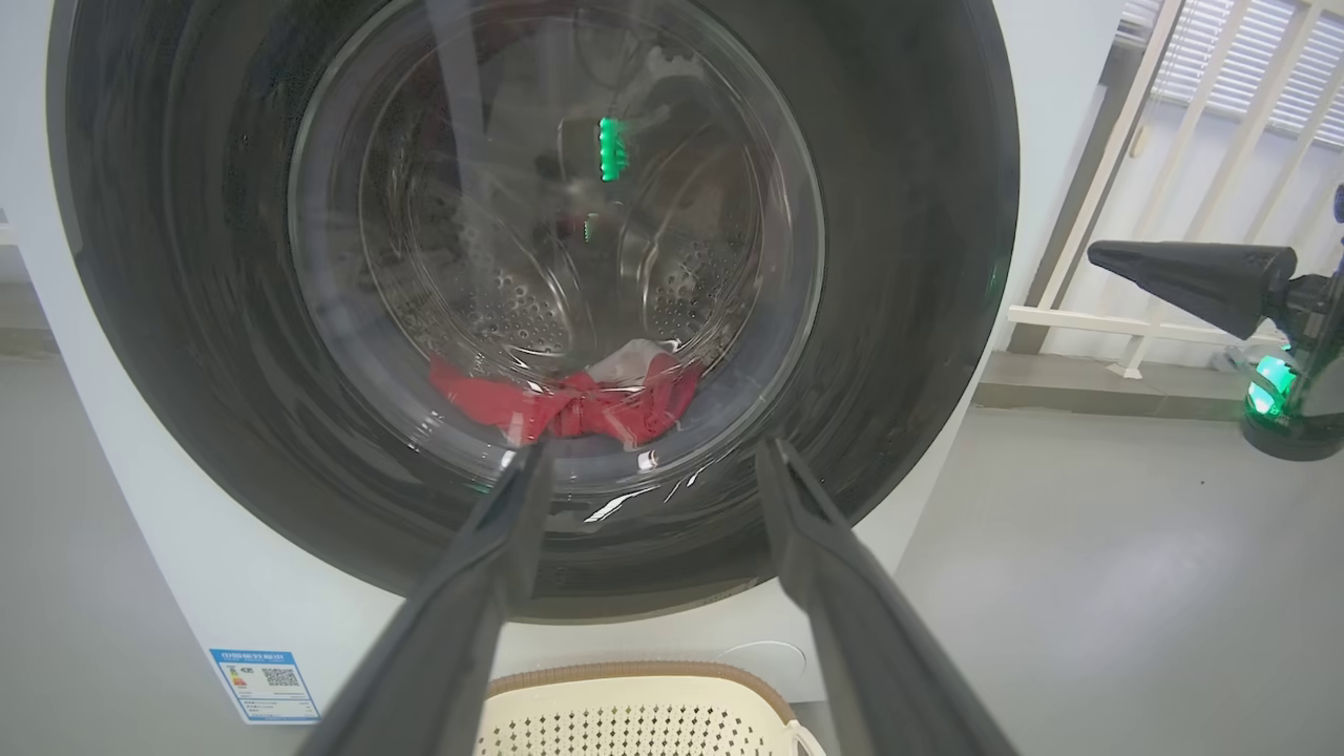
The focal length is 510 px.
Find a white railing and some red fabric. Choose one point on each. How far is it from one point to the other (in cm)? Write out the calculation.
White railing: at (1159, 323), depth ≈ 151.4 cm
Red fabric: at (632, 416), depth ≈ 40.7 cm
Gap in the image plane ≈ 154.7 cm
Depth gap = 151.4 − 40.7 = 110.7 cm
Straight-line distance = √(gap in the image plane² + depth gap²) = √(154.7² + 110.7²) = 190.2 cm
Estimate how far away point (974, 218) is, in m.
0.269
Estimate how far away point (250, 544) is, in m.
0.365
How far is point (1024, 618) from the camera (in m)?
0.745
